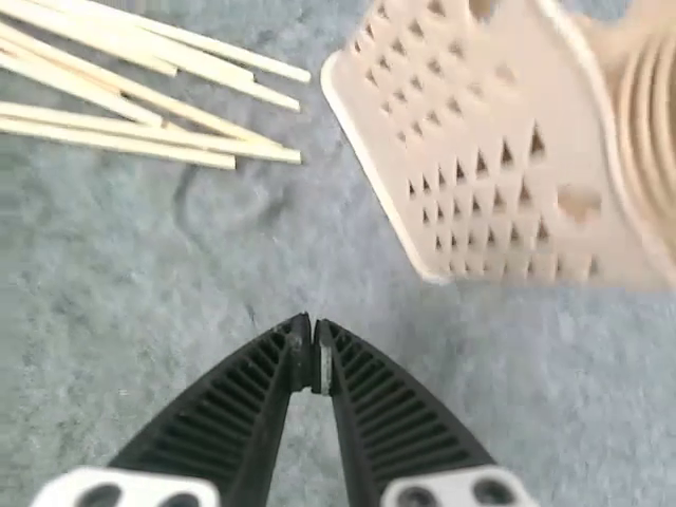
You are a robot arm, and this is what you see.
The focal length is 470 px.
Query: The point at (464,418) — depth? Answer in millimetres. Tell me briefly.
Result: The point at (464,418) sits 290 mm from the camera.
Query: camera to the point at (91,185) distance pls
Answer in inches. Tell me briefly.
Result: The point at (91,185) has a depth from the camera of 9.1 in.
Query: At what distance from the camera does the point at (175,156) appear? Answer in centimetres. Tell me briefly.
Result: The point at (175,156) sits 24.0 cm from the camera.
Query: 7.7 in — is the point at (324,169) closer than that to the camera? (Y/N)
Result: N
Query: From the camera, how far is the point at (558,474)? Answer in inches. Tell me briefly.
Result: In this image, the depth of the point at (558,474) is roughly 12.2 in.
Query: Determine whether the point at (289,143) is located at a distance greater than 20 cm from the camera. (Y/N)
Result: Y
